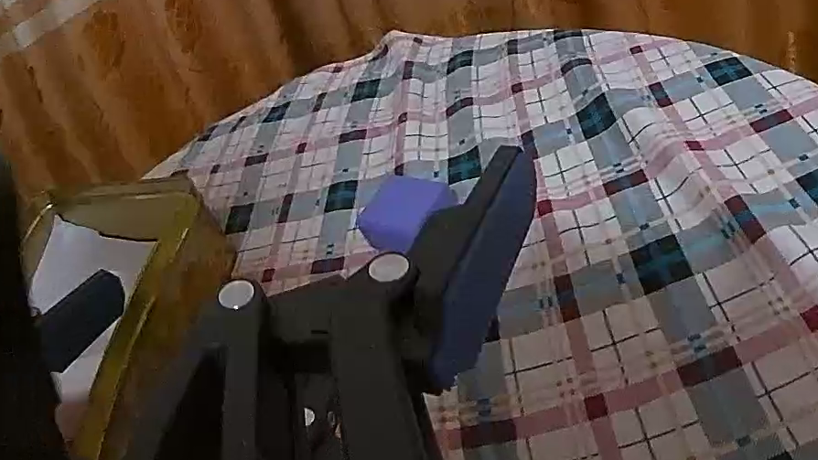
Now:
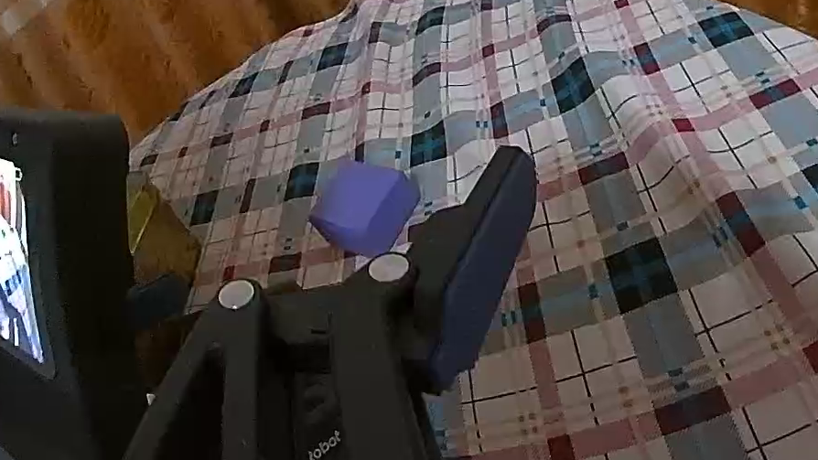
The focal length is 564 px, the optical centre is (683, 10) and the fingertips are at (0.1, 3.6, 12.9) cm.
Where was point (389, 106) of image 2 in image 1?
[425, 133]
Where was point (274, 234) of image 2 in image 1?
[314, 241]
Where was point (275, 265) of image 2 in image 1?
[317, 268]
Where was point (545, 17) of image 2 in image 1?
[568, 61]
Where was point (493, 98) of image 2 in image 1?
[523, 127]
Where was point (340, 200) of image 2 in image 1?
[383, 212]
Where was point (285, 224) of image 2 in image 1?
[325, 232]
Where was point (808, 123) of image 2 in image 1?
[800, 142]
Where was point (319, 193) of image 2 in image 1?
[360, 206]
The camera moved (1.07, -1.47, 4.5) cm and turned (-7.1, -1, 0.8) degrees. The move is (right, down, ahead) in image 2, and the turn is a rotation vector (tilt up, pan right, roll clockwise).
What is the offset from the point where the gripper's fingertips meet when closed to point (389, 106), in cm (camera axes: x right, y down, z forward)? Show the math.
Match in image 1: (425, 133)
Lens distortion: too large to triangulate
Depth ≈ 27.4 cm
Right of the camera ≈ -16.0 cm
Down from the camera ≈ 5.3 cm
Offset = (right, down, depth) - fingertips = (-16.0, 5.3, 27.4) - (0.1, 3.6, 12.9) = (-16.1, 1.7, 14.5) cm
Would the fingertips close on that exact spot? no
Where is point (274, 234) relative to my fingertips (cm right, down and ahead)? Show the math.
Match in image 1: (314, 241)
Lens distortion: too large to triangulate
Depth ≈ 20.7 cm
Right of the camera ≈ -20.2 cm
Down from the camera ≈ 11.1 cm
Offset = (right, down, depth) - fingertips = (-20.2, 11.1, 20.7) - (0.1, 3.6, 12.9) = (-20.3, 7.5, 7.8) cm
Would the fingertips close on that exact spot? no
